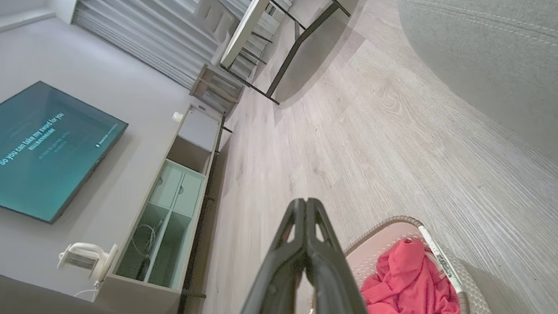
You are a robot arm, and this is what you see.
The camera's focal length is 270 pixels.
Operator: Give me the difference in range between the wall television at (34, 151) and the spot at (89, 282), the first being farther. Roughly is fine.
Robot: About 0.4 meters
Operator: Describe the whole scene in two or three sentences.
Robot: The camera looks across a room at a steep tilt, with a light wood-look floor filling much of the view. A long low cabinet stands along the wall beneath a lit screen, and a table stands near grey curtains. In the foreground, a dark gripper is next to a lined basket with a crumpled red cloth inside.
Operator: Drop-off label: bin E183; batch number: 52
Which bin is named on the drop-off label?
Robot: The drop-off label names bin E183.
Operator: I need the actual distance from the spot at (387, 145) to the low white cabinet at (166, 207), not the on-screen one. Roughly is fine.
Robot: About 1.5 meters
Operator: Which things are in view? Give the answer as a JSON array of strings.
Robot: ["television", "low cabinet", "table", "chair", "curtains", "basket", "red cloth", "black gripper", "grey upholstered furniture", "wood-look floor"]
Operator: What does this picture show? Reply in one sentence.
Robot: It shows a tilted view of a living room with a pale wood-look floor, a screen on the wall, and a black gripper pointing toward a basket holding red cloth.
